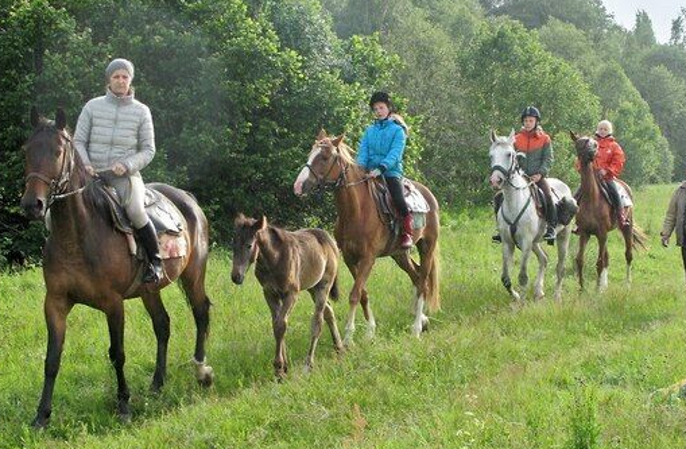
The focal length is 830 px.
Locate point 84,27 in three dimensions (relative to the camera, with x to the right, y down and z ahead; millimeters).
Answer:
(-6455, -4905, 21093)

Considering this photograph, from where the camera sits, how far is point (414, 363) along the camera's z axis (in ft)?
29.1

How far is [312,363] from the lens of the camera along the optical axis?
9.36m

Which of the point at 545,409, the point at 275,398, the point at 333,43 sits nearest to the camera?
the point at 545,409

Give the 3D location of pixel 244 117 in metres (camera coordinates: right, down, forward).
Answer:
(-2.49, -2.69, 21.18)

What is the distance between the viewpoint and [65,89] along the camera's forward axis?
18.8 metres

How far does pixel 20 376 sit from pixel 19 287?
4228mm

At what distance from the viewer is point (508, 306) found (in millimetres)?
12536

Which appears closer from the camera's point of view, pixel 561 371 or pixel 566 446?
pixel 566 446

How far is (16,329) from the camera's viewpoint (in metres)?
10.9

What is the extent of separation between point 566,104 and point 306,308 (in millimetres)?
30575

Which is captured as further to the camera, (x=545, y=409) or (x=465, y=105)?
(x=465, y=105)

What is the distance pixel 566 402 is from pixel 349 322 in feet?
13.1

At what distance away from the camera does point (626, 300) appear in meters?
12.8

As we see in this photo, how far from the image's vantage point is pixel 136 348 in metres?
10.5

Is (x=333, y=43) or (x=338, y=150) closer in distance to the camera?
(x=338, y=150)

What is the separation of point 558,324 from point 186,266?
197 inches

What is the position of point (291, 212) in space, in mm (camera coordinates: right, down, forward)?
(-1370, -320, 22295)

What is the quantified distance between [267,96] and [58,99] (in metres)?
5.04

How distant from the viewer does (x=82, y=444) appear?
730cm

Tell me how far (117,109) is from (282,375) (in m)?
3.26

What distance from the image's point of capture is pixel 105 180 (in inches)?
331

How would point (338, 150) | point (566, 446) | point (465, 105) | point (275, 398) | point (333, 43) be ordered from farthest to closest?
point (465, 105) → point (333, 43) → point (338, 150) → point (275, 398) → point (566, 446)
